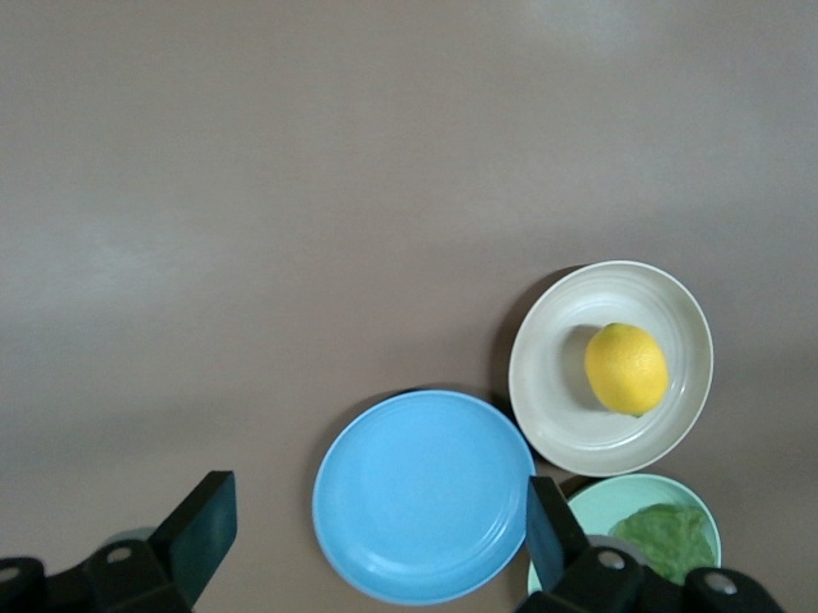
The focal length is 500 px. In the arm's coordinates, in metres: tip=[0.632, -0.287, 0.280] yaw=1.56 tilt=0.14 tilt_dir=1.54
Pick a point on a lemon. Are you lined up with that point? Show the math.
Lemon: pixel (625, 369)
Going straight down, the gripper lands at: (359, 357)
Offset right in the image ≈ 0.213 m
Offset up in the image ≈ -0.010 m
Image right, in the arm's axes = (cos(yaw), sin(yaw)) = (cos(1.56), sin(1.56)) = (0.011, 1.000)
Image up, in the arm's axes = (-sin(yaw), cos(yaw)) = (-1.000, 0.011)
Move = offset right · image right + offset up · image up = 0.213 · (0.011, 1.000) + (-0.010) · (-1.000, 0.011) = (0.012, 0.213) m
Goal = tip + move = (0.632, -0.287) + (0.012, 0.213) = (0.644, -0.074) m
Length of the move = √(0.012² + 0.213²) = 0.213 m
Lined up (within 0.02 m)? 0.213 ≥ 0.02, so no
